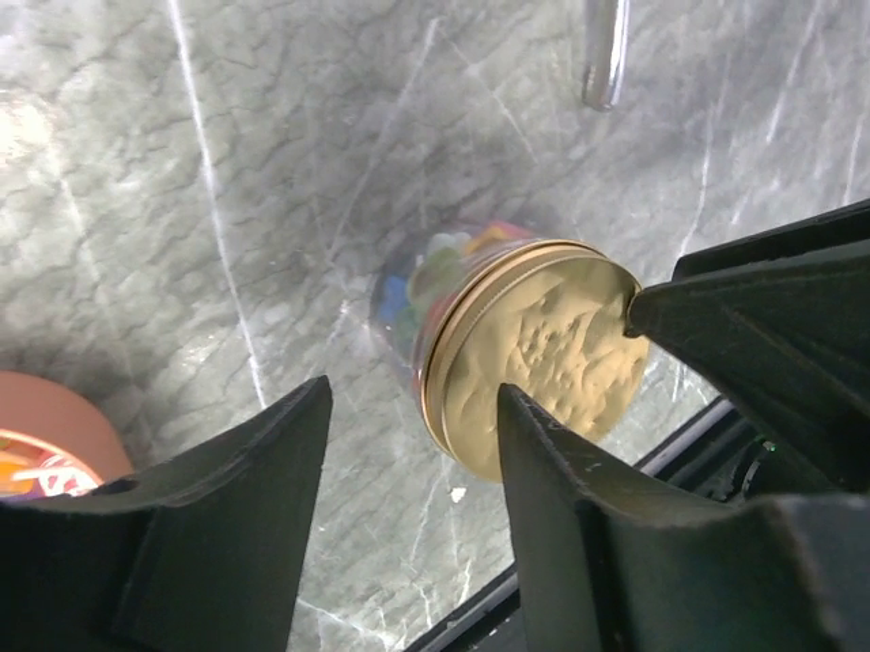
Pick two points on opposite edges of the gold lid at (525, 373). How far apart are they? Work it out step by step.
True size ~ 7.9 cm
Opposite edges: (454, 456), (620, 266)
Apparent size = sqrt((620 - 454)**2 + (456 - 266)**2) = 252 px
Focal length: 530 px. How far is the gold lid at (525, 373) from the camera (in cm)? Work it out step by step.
Distance from the camera = focal length * true size / apparent size = 530 * 7.9 / 252 = 16.6 cm
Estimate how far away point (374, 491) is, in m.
0.245
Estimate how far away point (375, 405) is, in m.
0.229
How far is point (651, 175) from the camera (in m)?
0.250
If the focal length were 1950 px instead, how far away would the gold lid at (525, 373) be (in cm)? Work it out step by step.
Distance from the camera = focal length * true size / apparent size = 1950 * 7.9 / 252 = 61.1 cm
